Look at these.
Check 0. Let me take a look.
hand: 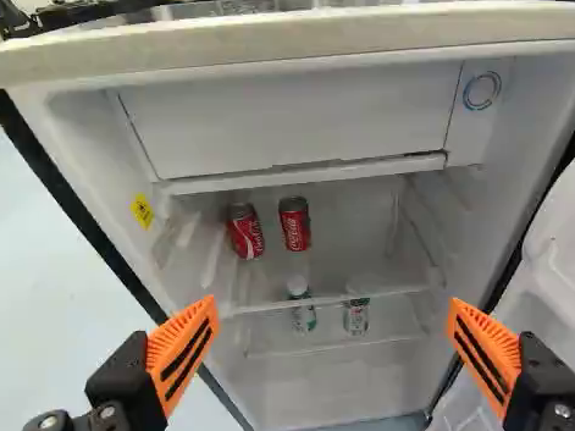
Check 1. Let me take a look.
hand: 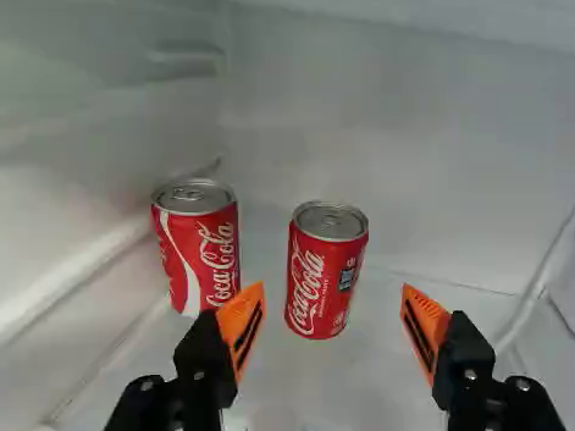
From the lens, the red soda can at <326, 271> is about 20.3 cm away.
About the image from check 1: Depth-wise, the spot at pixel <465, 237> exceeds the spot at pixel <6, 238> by 13.4 cm.
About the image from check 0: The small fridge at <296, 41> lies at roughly 19.7 cm from the camera.
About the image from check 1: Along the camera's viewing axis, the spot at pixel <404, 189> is 28.7 cm out.
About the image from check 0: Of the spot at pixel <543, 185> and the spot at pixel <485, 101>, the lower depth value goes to the spot at pixel <543, 185>.
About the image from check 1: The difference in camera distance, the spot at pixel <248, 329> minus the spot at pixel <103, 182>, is -4.1 cm.
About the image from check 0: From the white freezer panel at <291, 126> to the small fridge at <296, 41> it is 12.2 cm.
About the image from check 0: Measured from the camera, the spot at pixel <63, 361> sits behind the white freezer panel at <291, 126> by 59.6 cm.
